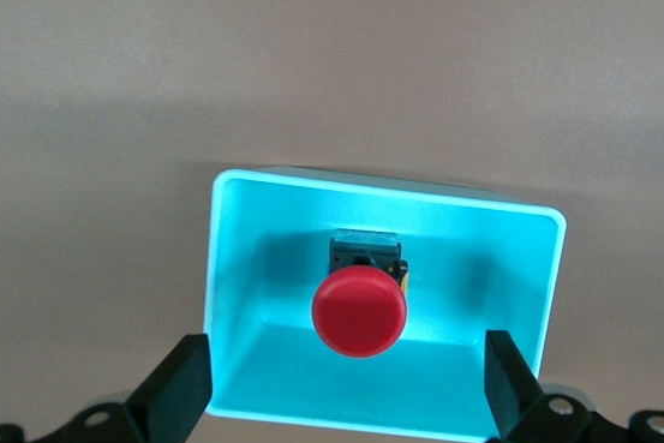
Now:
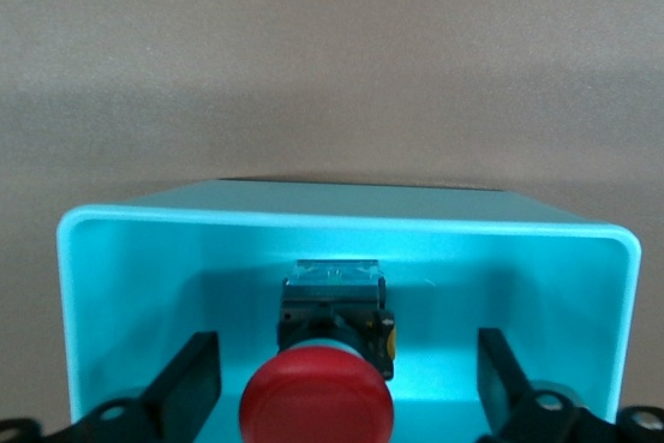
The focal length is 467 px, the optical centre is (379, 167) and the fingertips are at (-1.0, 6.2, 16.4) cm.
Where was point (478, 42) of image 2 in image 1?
[478, 85]
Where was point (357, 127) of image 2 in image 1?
[389, 137]
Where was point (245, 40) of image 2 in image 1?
[317, 70]
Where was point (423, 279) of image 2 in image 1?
[425, 250]
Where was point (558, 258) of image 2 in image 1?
[515, 233]
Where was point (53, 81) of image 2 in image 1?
[180, 88]
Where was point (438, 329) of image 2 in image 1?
[434, 289]
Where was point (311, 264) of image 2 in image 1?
[348, 232]
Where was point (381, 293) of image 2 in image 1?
[398, 250]
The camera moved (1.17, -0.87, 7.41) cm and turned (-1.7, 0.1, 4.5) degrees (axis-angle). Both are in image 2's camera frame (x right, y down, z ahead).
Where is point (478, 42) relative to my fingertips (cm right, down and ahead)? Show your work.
Same point in image 1: (478, 85)
Lens distortion: small
Without the rotation = (478, 85) rotated by (1.7, -0.1, -4.5) degrees = (470, 63)
Disparity in y = 63 - 42 = 21 px
Pixels from centre = 63 - 167 = -104 px
Depth = (focal length * move down - pixels from centre * move ahead) / disparity = (467 * (-0.87) - (-104) * 7.41) / 21 = (-406.29 - (-770.64)) / 21 = 364.35 / 21 = 17.4 cm
Right of the camera = (x - centre x) * depth / focal length = (478 - 379) * 17.4 / 467 = 3.7 cm
Down from the camera = (y - centre y) * depth / focal length = (42 - 167) * 17.4 / 467 = -4.7 cm
Offset = (right, down, depth) - fingertips = (3.7, -4.7, 17.4) - (-1.0, 6.2, 16.4) = (4.7, -10.9, 1.0) cm
Between the fingers? no
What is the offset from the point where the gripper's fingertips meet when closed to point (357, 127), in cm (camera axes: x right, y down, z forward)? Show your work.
Same point in image 1: (389, 137)
Lens distortion: small
Without the rotation = (389, 137) rotated by (1.7, -0.1, -4.5) degrees = (385, 122)
Disparity in x = 385 - 357 = 28 px
Pixels from centre = 385 - 379 = 6 px
Depth = (focal length * move right - pixels from centre * move ahead) / disparity = (467 * 1.17 - 6 * 7.41) / 28 = (546.39 - 44.46) / 28 = 501.93 / 28 = 17.9 cm
Right of the camera = (x - centre x) * depth / focal length = (357 - 379) * 17.9 / 467 = -0.8 cm
Down from the camera = (y - centre y) * depth / focal length = (127 - 167) * 17.9 / 467 = -1.5 cm
Offset = (right, down, depth) - fingertips = (-0.8, -1.5, 17.9) - (-1.0, 6.2, 16.4) = (0.2, -7.7, 1.5) cm
Between the fingers? no
